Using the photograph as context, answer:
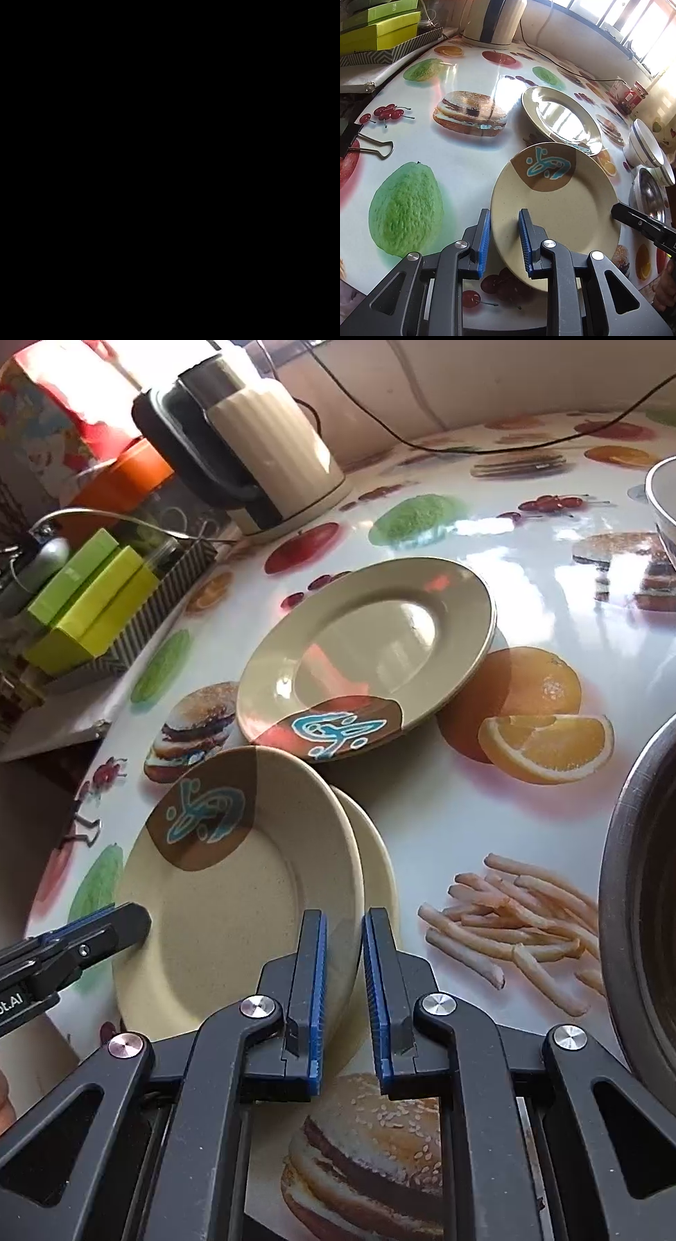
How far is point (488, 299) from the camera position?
9.8 centimetres

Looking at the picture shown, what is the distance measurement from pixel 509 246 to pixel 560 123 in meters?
0.19

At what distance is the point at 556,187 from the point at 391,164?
0.17 meters

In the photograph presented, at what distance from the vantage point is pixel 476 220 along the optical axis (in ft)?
0.43

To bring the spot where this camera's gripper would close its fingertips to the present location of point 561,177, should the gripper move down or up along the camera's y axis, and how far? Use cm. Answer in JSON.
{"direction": "up", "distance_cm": 2.9}

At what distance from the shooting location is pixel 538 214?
138 millimetres

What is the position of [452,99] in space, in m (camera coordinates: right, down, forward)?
(-0.075, -0.093, 0.192)

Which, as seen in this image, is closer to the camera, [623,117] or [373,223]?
[373,223]

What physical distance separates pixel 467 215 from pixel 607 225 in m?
0.15

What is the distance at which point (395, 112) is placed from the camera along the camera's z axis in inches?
6.14

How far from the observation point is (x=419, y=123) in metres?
0.16

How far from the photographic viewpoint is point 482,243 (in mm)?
79

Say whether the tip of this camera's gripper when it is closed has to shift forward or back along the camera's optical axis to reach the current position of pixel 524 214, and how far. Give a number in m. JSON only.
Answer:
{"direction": "back", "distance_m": 0.020}

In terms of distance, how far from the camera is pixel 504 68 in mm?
281

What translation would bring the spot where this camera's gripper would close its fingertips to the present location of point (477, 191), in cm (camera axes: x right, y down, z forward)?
(-2.4, -1.7, 1.5)

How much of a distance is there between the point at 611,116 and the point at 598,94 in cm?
10.3

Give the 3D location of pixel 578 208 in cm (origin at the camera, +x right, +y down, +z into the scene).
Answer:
(7.4, 4.2, 15.1)

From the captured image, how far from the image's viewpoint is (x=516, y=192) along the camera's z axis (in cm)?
13.4

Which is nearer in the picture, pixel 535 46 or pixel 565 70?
pixel 565 70

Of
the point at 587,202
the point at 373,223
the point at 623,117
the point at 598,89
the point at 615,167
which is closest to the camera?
the point at 373,223

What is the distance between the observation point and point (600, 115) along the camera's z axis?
325 millimetres

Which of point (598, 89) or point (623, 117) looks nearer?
point (623, 117)

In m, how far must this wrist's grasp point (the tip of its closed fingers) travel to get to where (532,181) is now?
0.04

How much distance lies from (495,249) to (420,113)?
0.17 m

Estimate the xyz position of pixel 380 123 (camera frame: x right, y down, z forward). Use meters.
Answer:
(-0.154, -0.056, 0.142)

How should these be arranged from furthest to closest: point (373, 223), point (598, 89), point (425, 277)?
point (598, 89) > point (373, 223) > point (425, 277)

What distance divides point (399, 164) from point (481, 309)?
15.3 cm
